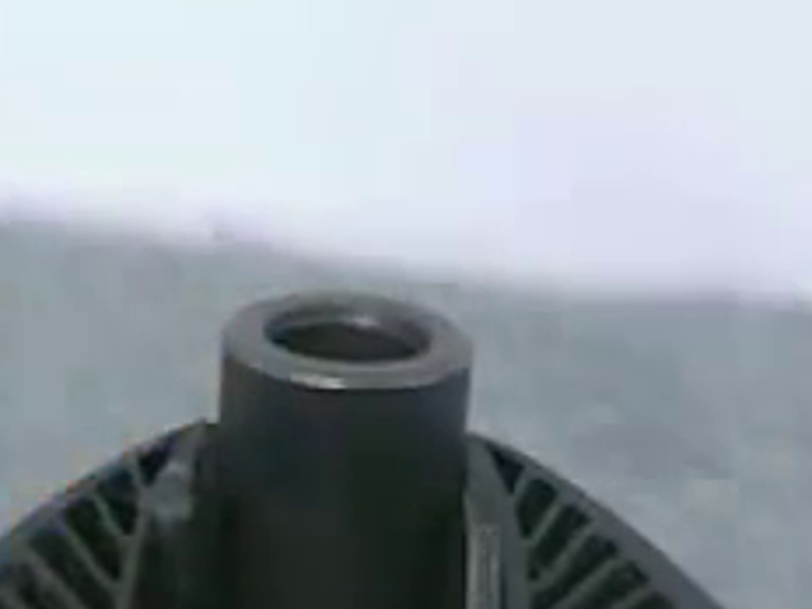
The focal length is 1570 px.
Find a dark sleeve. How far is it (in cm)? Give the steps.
Pixel: (337, 544)
Edges: (214, 552), (463, 560)
Size in pixels = √((463 - 214)² + (560 - 552)²) = 249 px
Actual size ≈ 1.9 cm
Distance = focal length × actual size / size in pixels = 1570 × 1.9 / 249 = 12.0 cm
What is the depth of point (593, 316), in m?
0.34
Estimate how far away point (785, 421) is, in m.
0.32
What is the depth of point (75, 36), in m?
0.32
